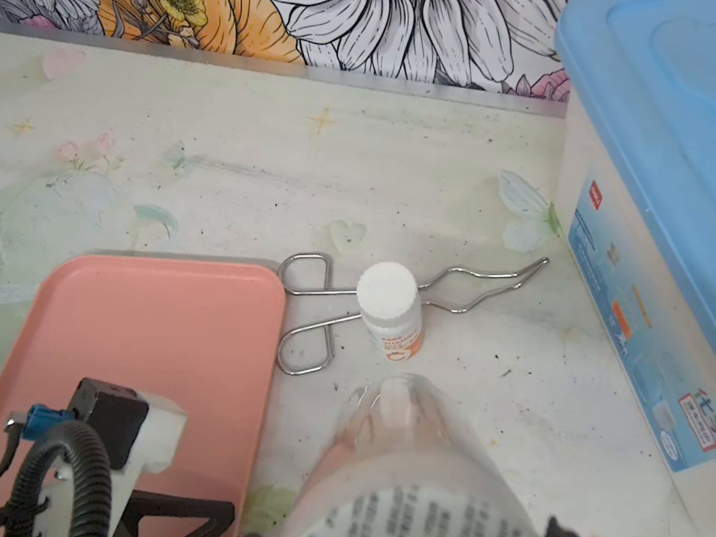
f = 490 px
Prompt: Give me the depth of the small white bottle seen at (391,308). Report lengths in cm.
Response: Close to 33.1 cm.

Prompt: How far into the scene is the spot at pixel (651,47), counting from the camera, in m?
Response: It's about 0.270 m away.

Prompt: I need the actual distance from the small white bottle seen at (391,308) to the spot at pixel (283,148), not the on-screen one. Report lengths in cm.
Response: Roughly 26.0 cm in a straight line.

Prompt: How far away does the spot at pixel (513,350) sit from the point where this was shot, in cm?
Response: About 38.7 cm from the camera.

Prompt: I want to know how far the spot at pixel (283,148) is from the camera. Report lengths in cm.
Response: It's 52.6 cm away.

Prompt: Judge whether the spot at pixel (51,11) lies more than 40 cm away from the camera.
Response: Yes

